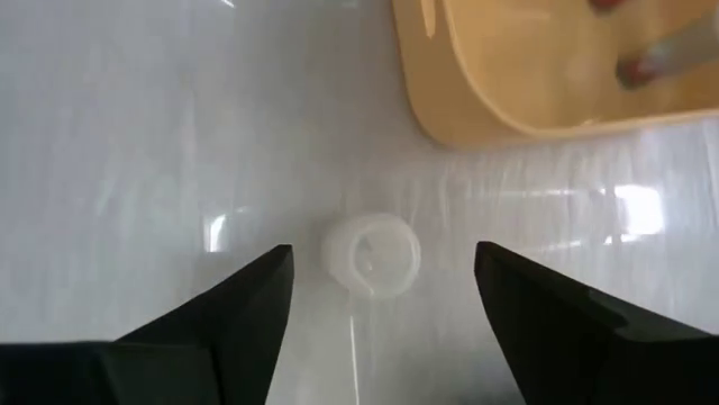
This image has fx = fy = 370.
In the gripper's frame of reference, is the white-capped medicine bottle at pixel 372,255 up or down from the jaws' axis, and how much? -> 36 mm down
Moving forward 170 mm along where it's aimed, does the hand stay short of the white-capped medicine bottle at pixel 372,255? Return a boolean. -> False
